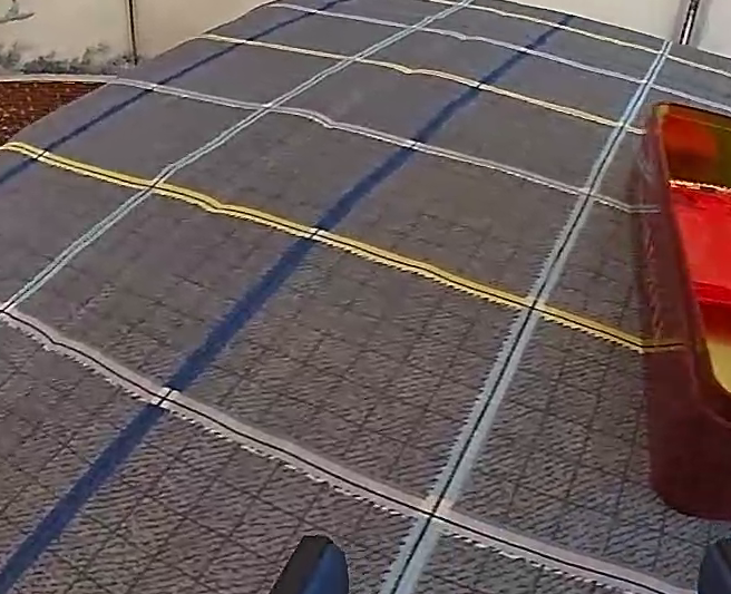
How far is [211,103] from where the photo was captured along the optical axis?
0.442 meters

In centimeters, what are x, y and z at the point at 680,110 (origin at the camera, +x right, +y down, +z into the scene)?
(17.0, -10.9, 34.6)

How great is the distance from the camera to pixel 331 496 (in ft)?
0.679

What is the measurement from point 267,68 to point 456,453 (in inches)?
14.39

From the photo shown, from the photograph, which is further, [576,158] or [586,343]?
[576,158]

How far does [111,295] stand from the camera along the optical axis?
11.15 inches

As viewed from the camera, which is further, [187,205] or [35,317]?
[187,205]

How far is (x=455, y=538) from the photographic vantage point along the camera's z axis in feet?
0.639

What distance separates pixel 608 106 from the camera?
0.462 meters

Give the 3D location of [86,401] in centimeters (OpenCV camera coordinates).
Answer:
(-10.4, 3.5, 23.6)

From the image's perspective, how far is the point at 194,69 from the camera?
0.497 meters

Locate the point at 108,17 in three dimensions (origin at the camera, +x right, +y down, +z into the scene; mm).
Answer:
(-537, -557, 1233)

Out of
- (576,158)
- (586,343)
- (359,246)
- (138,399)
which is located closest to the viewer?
(138,399)

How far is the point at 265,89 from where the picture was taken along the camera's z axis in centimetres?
45.8

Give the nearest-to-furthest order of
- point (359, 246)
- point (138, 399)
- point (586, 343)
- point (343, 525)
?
point (343, 525)
point (138, 399)
point (586, 343)
point (359, 246)

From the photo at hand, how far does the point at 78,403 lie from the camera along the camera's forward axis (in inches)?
9.27

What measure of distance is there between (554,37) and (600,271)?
371 millimetres

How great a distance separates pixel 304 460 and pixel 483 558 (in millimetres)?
66

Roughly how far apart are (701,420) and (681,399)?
0.041 ft

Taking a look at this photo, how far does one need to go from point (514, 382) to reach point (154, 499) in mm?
134

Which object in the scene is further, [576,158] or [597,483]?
[576,158]

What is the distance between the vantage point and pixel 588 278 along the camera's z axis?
29.7 cm

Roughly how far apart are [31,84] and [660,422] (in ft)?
5.159
